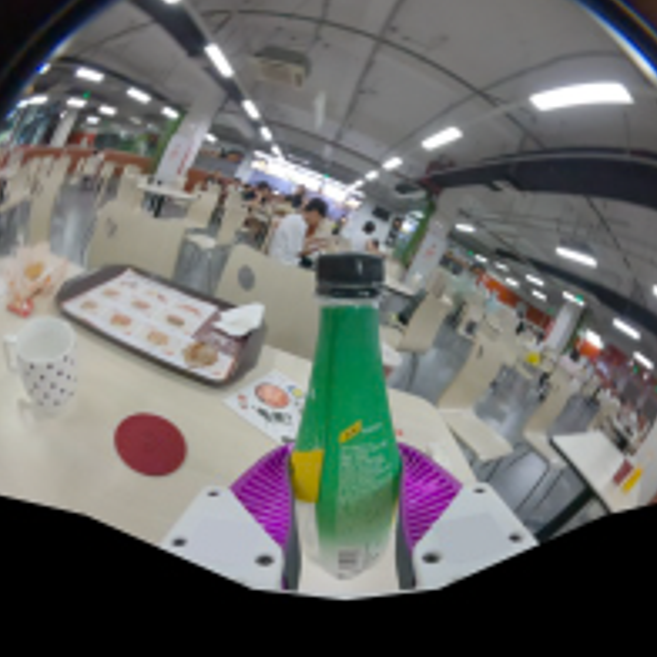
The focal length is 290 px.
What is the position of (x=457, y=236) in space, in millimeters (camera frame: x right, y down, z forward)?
(3404, -2485, 7007)

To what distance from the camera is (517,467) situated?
2050 millimetres

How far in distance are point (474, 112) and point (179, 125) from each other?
17.352ft

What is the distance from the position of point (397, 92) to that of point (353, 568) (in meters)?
4.737

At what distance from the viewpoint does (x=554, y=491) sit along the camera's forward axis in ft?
5.894

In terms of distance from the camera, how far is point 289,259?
2363 mm

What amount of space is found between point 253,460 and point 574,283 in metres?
7.658

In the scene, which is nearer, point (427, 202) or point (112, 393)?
point (112, 393)

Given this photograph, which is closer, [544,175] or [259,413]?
[259,413]

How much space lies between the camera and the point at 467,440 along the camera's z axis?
119.5 centimetres

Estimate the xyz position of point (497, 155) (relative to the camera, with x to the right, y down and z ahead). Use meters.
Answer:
(2.600, -2.751, 3.409)

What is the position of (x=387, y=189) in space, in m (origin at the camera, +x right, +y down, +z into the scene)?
(1.451, -3.568, 6.792)

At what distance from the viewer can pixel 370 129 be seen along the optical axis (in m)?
4.745

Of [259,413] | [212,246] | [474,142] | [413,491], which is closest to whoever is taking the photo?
[413,491]

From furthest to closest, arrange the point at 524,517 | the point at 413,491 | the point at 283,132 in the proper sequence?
the point at 283,132, the point at 524,517, the point at 413,491

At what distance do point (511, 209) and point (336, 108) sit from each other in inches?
159.90

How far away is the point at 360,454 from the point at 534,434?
2.112m

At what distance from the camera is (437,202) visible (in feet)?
18.711

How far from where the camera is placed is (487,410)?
9.343 ft

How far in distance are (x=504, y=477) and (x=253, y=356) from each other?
2397 millimetres

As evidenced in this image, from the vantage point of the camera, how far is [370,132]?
16.079 ft

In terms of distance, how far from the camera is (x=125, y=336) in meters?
0.389

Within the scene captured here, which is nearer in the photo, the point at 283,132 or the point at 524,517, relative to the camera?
the point at 524,517
